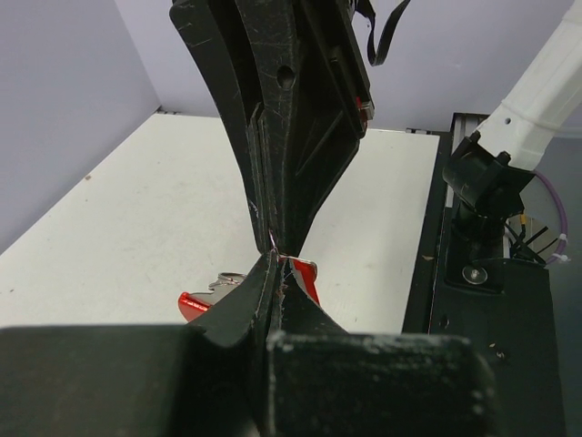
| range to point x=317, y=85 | 17.0 centimeters |
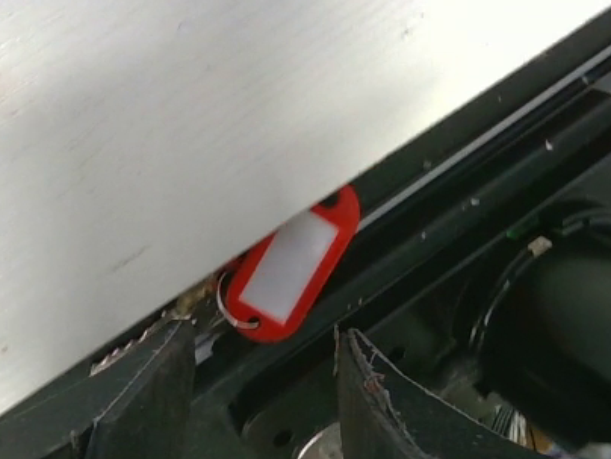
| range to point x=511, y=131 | 17.9 centimeters |
